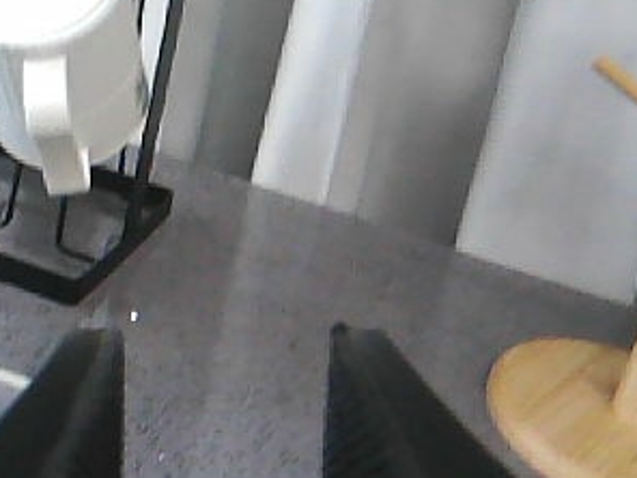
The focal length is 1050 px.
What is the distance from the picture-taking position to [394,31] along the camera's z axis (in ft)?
2.105

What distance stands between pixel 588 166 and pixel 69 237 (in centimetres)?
30.5

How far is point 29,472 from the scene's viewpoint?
0.273ft

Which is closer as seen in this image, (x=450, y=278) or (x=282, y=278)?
(x=282, y=278)

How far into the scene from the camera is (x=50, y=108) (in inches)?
17.01

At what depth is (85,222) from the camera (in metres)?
0.567

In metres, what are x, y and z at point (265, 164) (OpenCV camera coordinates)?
(-0.035, -0.049, 0.699)

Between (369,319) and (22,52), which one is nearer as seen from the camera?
(22,52)

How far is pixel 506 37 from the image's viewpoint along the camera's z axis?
665 mm

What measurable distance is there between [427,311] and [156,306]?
0.150 m

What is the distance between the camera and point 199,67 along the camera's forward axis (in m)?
0.692

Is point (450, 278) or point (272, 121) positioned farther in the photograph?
point (272, 121)

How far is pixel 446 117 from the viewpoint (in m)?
0.688

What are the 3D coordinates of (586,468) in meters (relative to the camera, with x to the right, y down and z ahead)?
(0.111, 0.095, 0.463)

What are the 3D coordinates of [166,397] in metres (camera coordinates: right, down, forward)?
(-0.065, 0.067, 0.453)

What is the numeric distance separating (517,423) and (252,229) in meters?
0.201

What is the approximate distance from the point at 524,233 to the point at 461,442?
589mm

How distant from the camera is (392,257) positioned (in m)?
0.624

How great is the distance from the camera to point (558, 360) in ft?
1.762

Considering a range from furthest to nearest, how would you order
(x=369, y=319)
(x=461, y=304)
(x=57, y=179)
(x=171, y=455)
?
1. (x=461, y=304)
2. (x=369, y=319)
3. (x=57, y=179)
4. (x=171, y=455)

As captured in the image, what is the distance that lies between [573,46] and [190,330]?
11.30 inches

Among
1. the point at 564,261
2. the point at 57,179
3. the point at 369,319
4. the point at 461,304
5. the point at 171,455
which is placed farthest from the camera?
the point at 564,261

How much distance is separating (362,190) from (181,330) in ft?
0.751
